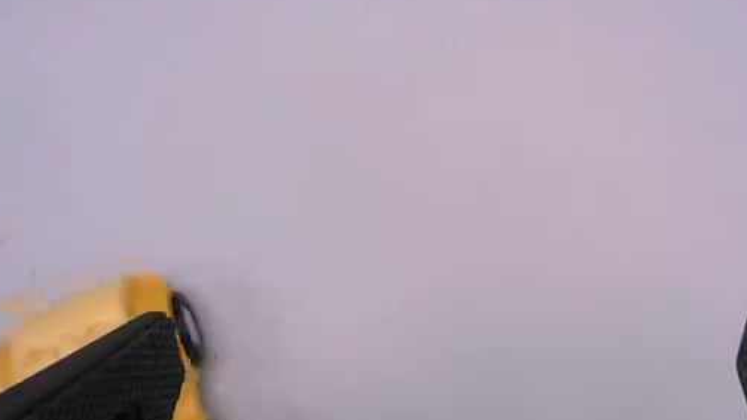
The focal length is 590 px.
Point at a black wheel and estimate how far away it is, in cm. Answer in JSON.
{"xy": [186, 320], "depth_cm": 20.5}
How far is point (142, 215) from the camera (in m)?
0.239
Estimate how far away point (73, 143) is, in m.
0.250
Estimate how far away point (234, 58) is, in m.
0.282
